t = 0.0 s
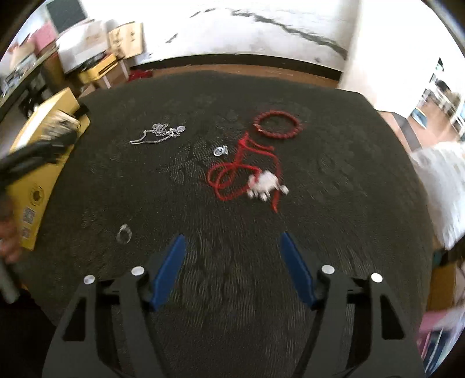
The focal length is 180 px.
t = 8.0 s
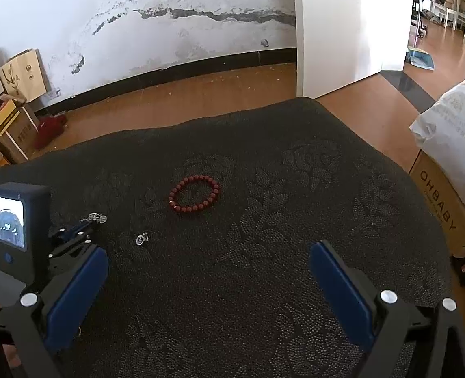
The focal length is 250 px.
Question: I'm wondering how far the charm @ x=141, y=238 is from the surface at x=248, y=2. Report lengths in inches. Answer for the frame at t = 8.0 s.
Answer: 57.0

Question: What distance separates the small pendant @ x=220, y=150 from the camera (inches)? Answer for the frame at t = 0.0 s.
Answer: 8.6

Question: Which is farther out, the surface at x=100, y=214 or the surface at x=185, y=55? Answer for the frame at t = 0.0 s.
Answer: surface at x=185, y=55

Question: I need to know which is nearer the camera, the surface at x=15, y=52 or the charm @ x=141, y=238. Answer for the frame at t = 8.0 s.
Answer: charm @ x=141, y=238

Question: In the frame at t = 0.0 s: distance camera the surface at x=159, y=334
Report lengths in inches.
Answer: 4.9

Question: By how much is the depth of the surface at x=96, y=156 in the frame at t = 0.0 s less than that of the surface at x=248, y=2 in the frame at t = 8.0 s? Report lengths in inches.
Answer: 36.4

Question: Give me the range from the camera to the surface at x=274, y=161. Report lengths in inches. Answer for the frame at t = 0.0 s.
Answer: 8.3

